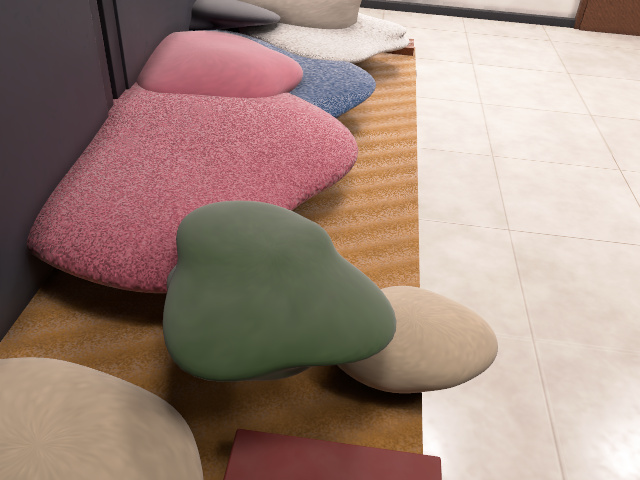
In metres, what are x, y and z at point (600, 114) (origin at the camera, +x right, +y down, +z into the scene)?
(1.564, -0.700, 3.318)

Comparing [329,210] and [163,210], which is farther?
[329,210]

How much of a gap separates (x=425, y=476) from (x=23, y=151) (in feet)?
2.74

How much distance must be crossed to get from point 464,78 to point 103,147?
282.6 cm

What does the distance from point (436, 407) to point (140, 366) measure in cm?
97.8

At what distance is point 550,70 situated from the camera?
379.9 cm

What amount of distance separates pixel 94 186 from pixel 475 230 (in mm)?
1629

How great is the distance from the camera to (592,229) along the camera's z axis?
243.4 centimetres

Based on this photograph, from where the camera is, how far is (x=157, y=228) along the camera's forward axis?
106.7cm

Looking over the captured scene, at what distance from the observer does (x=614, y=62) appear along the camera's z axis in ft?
13.06

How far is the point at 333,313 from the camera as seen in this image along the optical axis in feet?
2.79

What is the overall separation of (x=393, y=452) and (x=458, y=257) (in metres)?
1.46

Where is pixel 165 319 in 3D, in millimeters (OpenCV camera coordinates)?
(-218, 112, 840)

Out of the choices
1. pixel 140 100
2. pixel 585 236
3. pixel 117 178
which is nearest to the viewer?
pixel 117 178

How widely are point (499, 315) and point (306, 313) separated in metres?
1.33

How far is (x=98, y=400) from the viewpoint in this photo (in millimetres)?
837

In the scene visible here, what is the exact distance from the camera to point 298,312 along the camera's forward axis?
33.26 inches

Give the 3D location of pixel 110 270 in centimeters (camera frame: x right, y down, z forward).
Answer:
(-35.5, 5.2, 100.9)

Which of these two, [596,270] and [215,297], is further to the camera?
[596,270]

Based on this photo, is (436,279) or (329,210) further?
(436,279)

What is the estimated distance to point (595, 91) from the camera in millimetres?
3572

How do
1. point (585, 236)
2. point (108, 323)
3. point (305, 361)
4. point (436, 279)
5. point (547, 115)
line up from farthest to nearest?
point (547, 115), point (585, 236), point (436, 279), point (108, 323), point (305, 361)

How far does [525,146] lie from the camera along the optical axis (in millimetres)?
2968
